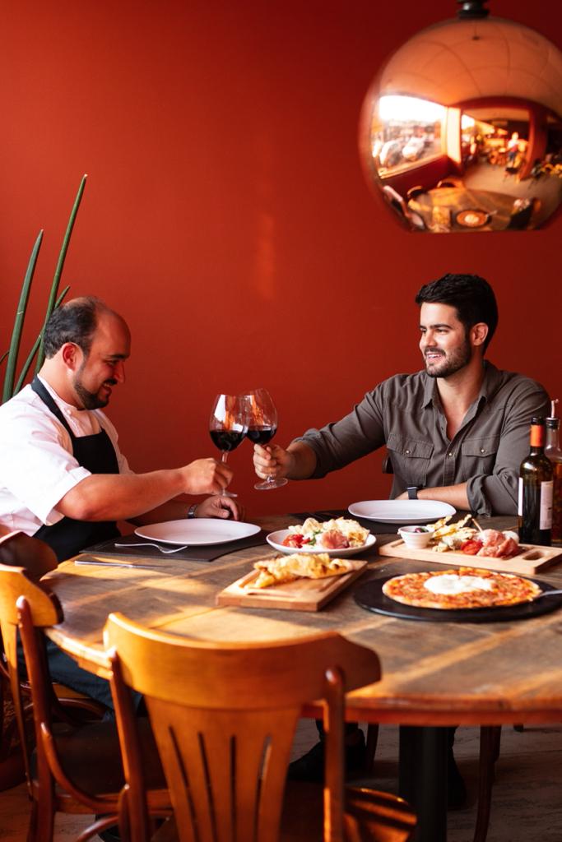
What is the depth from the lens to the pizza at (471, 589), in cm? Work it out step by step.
Edges: (382, 593), (538, 585)
True size across the line of sight ≈ 29.3 cm
Apparent size = √((538 − 382)² + (593 − 585)²) = 156 px
Focal length ≈ 980 px
Distance = focal length × true size / apparent size = 980 × 29.3 / 156 = 184.1 cm
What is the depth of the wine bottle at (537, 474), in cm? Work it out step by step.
Edges: (536, 418), (535, 544)
True size across the line of sight ≈ 29.3 cm
Apparent size = √((536 − 535)² + (544 − 418)²) = 126 px
Distance = focal length × true size / apparent size = 980 × 29.3 / 126 = 227.9 cm
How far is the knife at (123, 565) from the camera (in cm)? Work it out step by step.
Edges: (75, 560), (160, 567)
True size across the line of sight ≈ 19.1 cm
Apparent size = √((160 − 75)² + (567 − 560)²) = 85 px
Distance = focal length × true size / apparent size = 980 × 19.1 / 85 = 220.2 cm
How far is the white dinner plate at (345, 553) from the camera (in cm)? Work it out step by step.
Edges: (266, 541), (373, 547)
True size across the line of sight ≈ 23.4 cm
Apparent size = √((373 − 266)² + (547 − 541)²) = 107 px
Distance = focal length × true size / apparent size = 980 × 23.4 / 107 = 214.3 cm
